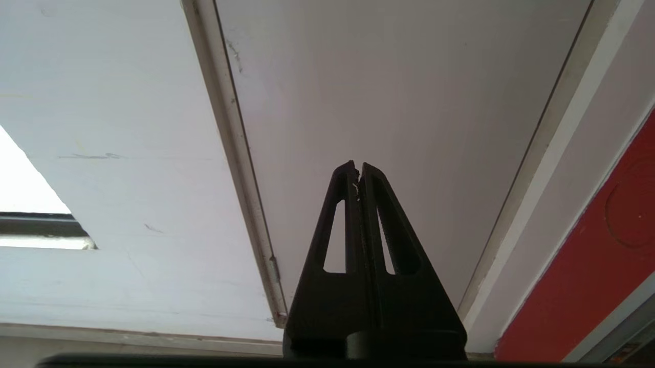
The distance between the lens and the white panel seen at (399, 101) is 54.5 centimetres.
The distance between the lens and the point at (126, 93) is 53.9 centimetres.
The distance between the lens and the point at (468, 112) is 54.7 centimetres.
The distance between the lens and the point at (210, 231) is 75.1 centimetres.
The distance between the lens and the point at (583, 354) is 59.9 centimetres.
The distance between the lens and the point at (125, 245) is 81.1 centimetres.
